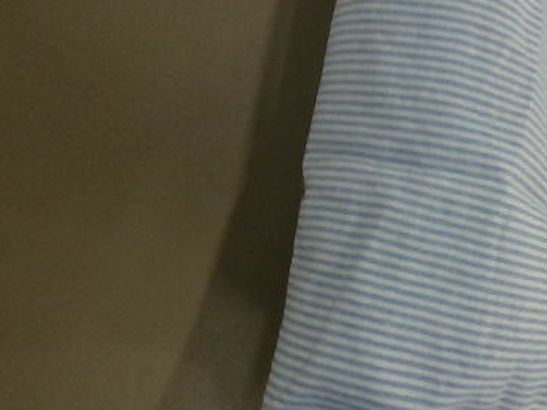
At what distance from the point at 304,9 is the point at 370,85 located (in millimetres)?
34

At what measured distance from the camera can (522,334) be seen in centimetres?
18.1

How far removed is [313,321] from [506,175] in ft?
0.204

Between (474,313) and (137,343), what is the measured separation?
8.9 cm

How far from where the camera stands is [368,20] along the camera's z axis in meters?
0.176

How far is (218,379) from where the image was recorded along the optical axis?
197 mm

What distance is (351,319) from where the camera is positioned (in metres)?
0.170

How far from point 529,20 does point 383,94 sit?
0.150ft

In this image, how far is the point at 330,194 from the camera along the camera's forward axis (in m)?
0.176

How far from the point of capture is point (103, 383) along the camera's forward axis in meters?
0.190

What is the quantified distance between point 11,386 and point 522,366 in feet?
0.436

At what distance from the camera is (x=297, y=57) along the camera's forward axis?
19.3 cm

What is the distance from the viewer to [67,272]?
184 millimetres

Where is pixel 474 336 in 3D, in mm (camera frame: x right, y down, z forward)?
(51, 33, 174)

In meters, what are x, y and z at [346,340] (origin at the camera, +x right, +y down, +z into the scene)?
(0.018, 0.033, 0.170)

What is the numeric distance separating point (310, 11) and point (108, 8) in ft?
0.178

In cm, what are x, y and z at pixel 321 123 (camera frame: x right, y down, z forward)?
(1.2, -2.1, 17.9)

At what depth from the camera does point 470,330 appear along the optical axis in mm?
174
